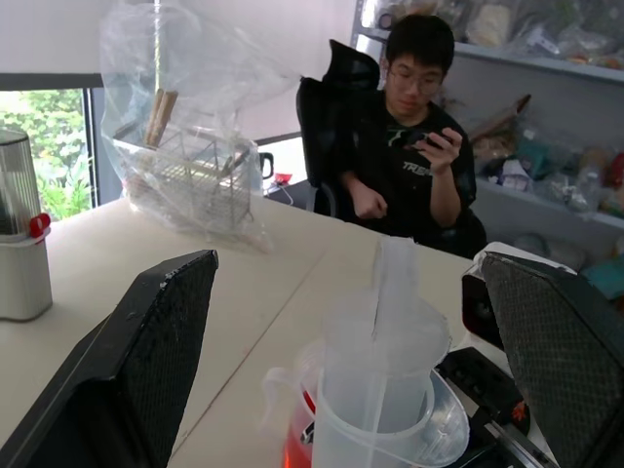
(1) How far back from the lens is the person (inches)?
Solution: 39.2 inches
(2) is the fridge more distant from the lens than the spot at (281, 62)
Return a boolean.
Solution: can't see any fridge
